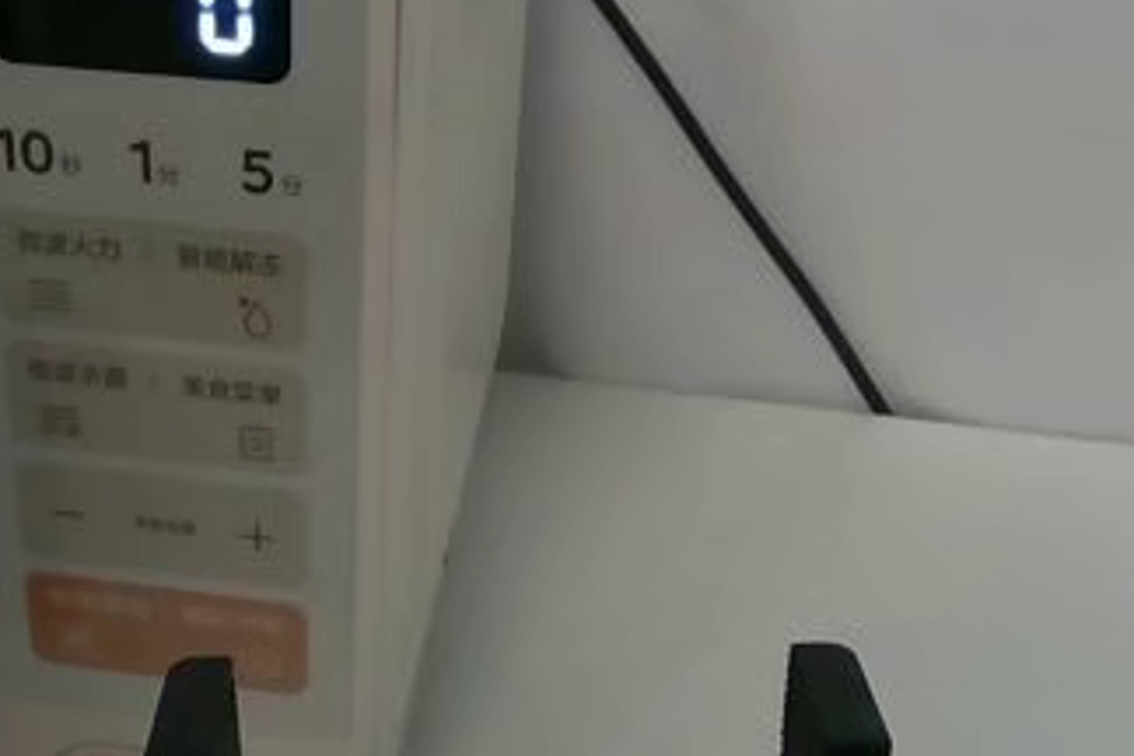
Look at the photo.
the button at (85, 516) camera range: 27.1 cm
